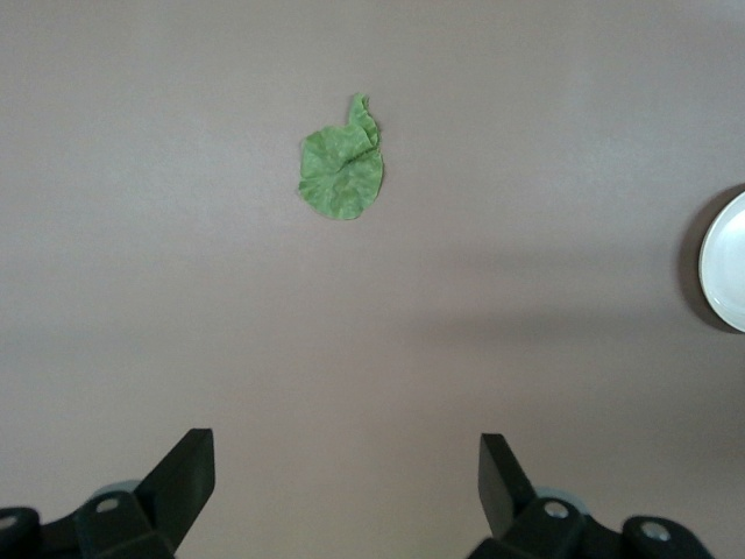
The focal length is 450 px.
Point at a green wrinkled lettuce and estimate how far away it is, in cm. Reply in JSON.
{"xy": [341, 172], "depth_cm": 56.1}
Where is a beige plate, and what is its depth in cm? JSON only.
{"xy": [728, 261], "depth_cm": 56.5}
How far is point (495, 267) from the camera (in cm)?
58.3
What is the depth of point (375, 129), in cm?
54.7
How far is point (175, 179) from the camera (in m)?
0.567
